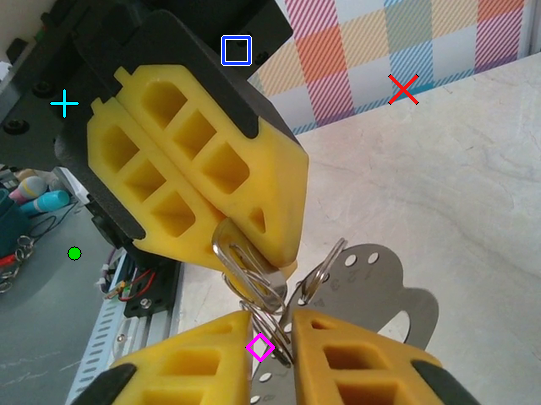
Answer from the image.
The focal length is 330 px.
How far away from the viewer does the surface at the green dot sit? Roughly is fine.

612 millimetres

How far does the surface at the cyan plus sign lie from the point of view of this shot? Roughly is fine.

100 millimetres

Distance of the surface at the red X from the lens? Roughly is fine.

713 millimetres

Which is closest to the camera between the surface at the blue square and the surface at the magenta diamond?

the surface at the blue square

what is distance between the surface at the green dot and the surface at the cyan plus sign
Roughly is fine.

604 millimetres

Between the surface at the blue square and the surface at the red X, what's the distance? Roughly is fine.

691 millimetres

